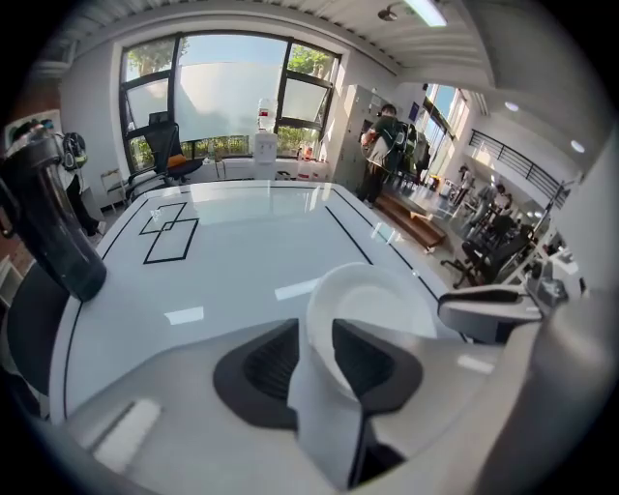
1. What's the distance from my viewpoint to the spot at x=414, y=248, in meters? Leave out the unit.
1.72
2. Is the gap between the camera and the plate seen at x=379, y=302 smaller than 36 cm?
Yes.
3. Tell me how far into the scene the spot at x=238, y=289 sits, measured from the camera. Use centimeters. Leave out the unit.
14
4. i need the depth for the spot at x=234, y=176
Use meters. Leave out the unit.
2.05
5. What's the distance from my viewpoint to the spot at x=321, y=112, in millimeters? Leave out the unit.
2120
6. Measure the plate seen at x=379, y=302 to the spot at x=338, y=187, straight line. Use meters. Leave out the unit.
0.38
